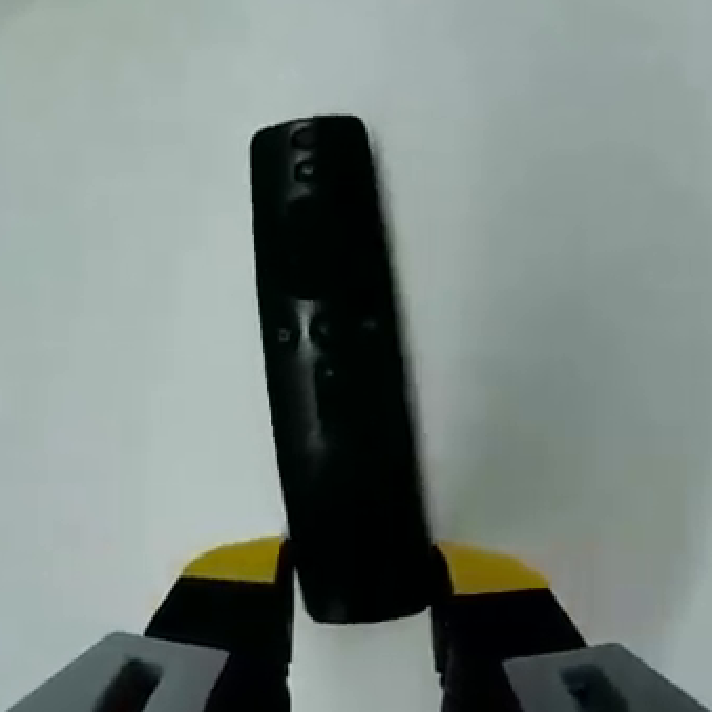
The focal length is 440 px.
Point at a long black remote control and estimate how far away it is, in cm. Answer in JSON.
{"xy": [353, 496], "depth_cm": 10.3}
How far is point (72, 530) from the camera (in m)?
0.125
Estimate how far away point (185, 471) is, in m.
0.128
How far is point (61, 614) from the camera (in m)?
0.120
